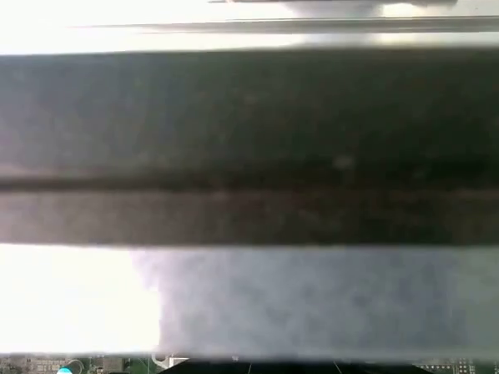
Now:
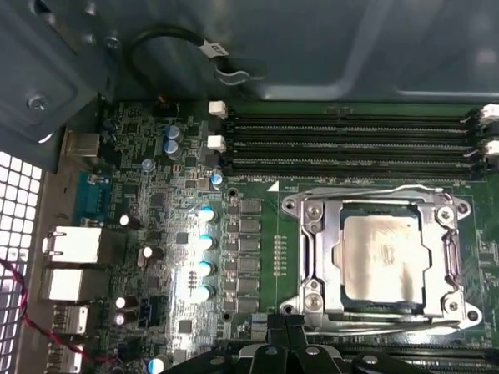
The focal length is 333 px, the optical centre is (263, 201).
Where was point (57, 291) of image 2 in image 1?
out of view
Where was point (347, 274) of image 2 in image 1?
out of view
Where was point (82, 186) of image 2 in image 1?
out of view
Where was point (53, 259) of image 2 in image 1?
out of view
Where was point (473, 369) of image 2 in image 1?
out of view
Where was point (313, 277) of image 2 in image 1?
out of view
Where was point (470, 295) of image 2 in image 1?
out of view
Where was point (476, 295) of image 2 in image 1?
out of view
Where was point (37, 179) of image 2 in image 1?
out of view
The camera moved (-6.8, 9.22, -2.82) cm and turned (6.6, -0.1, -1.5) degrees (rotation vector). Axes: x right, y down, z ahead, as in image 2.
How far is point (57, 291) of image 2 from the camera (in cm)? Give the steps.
Match in image 1: out of view, so can't triangulate
Estimated depth ≈ 15.0 cm
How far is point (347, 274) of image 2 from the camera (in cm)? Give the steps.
Match in image 1: out of view, so can't triangulate
Estimated depth ≈ 16.8 cm
